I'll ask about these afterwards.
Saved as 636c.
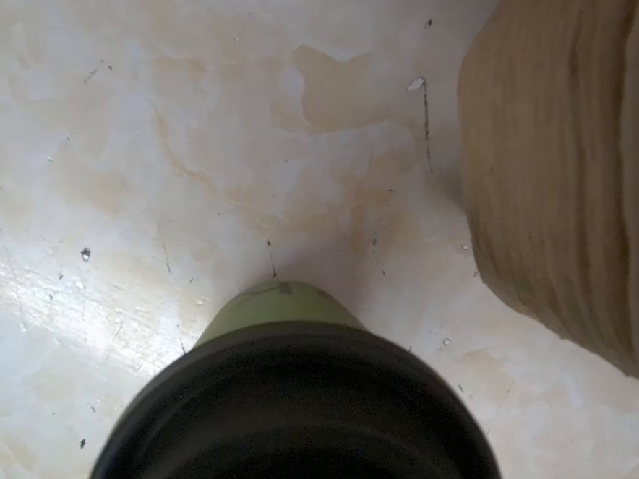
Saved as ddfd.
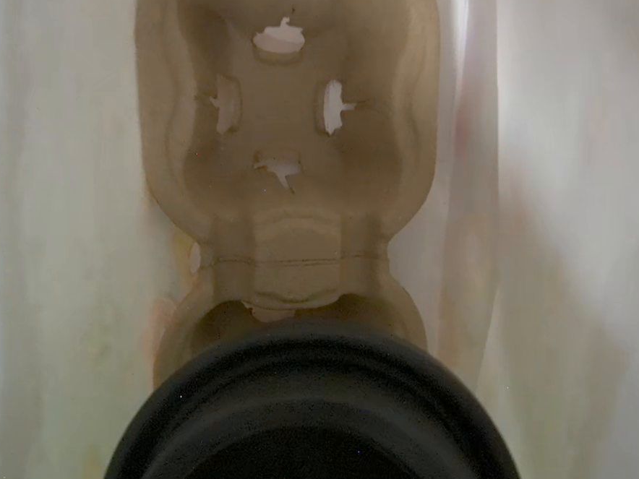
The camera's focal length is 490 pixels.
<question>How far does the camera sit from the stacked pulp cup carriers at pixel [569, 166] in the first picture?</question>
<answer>roughly 0.097 meters</answer>
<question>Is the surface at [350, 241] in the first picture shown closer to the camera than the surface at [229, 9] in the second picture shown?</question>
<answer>nope</answer>
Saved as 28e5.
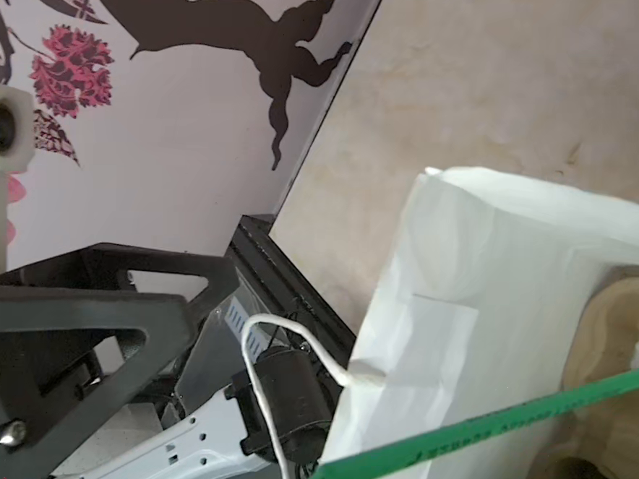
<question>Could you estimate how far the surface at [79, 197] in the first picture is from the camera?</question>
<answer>roughly 0.188 meters</answer>
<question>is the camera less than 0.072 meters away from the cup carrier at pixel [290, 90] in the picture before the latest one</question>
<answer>nope</answer>
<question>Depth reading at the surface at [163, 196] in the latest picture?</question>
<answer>roughly 0.623 meters</answer>
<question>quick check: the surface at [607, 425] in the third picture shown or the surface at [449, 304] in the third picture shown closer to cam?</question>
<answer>the surface at [449, 304] in the third picture shown</answer>
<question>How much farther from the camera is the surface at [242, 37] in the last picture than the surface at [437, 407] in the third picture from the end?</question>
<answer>0.489 meters</answer>
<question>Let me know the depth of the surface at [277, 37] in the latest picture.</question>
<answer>roughly 0.609 meters</answer>
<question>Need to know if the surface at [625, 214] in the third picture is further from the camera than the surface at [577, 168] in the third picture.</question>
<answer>nope</answer>
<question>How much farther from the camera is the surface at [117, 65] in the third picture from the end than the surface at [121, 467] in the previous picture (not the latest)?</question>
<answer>0.103 meters</answer>
